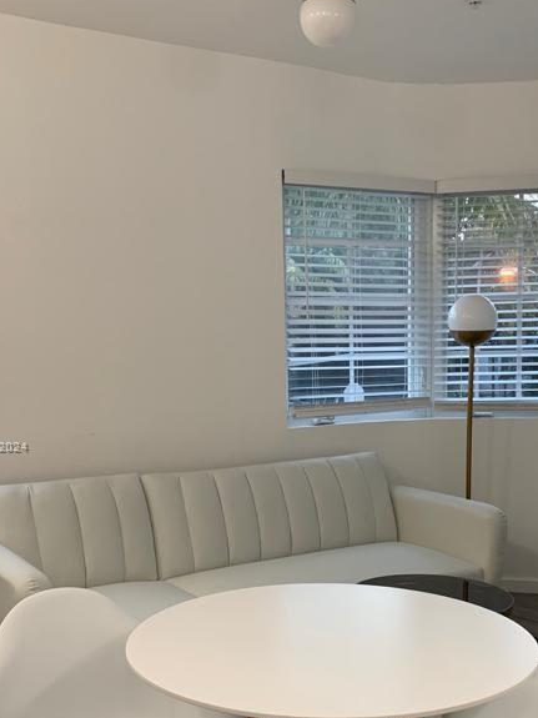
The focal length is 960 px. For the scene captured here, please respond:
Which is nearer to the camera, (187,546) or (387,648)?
(387,648)

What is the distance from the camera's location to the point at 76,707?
2.13 m

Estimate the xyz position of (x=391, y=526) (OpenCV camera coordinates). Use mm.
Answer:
(563, 769, 4364)

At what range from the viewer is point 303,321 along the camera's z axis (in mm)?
4678

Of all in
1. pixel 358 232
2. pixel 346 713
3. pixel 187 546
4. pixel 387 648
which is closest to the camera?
pixel 346 713

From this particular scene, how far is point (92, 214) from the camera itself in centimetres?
407

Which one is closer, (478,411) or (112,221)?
(112,221)

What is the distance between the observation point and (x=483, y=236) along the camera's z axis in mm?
4961

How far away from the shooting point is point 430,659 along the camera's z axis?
1.90m

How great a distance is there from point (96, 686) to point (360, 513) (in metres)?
2.25

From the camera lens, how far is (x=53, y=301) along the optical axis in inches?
157

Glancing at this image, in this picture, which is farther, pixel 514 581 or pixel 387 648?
pixel 514 581

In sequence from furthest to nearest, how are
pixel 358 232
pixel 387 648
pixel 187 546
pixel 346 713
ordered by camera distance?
pixel 358 232 > pixel 187 546 > pixel 387 648 > pixel 346 713

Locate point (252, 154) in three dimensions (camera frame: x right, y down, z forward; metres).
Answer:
(-0.07, -0.92, 4.45)

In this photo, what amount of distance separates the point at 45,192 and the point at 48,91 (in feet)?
1.29

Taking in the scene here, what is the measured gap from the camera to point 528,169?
15.9ft

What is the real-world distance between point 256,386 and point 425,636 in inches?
97.8

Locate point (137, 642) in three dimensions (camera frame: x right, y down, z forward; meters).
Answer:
(-0.28, 0.61, 2.05)

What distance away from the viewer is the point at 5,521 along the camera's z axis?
3592mm

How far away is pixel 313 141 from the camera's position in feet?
15.1

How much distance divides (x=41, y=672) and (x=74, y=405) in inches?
80.4

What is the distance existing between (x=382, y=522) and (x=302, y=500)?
0.43 meters

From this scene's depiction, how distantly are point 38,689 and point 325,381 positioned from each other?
2.86 meters
